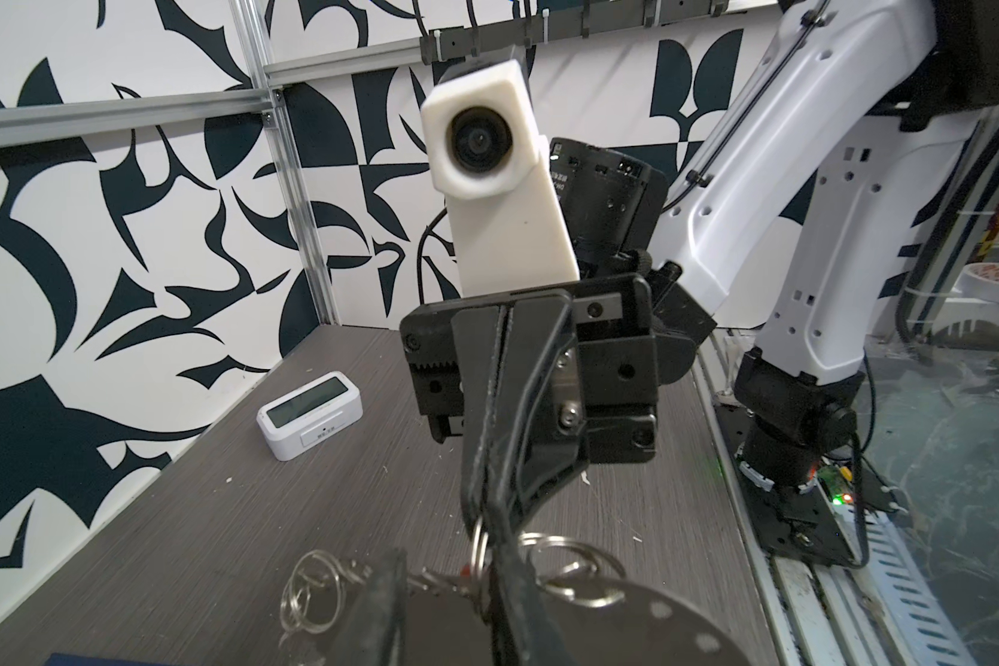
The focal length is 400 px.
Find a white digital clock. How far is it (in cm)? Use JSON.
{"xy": [297, 420], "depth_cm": 54.8}
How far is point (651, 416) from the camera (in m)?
0.15
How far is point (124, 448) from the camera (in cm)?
54.5
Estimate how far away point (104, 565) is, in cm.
45.0
